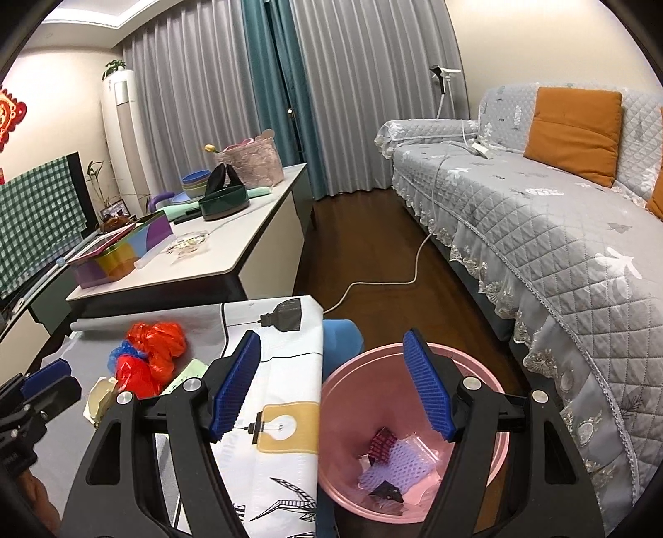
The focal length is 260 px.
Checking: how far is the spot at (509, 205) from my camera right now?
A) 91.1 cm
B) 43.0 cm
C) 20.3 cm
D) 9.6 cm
B
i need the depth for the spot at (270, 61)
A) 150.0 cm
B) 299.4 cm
A
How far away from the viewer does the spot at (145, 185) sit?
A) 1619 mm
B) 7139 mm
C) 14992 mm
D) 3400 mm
A
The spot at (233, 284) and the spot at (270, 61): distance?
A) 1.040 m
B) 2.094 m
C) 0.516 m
B
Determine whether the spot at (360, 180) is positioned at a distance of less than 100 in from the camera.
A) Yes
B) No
A
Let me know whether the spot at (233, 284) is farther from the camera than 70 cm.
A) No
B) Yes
A
